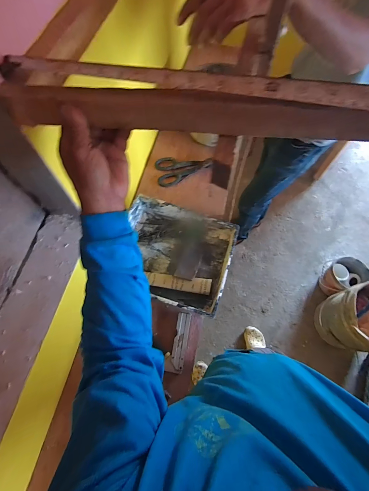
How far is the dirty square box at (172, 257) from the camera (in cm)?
69.9
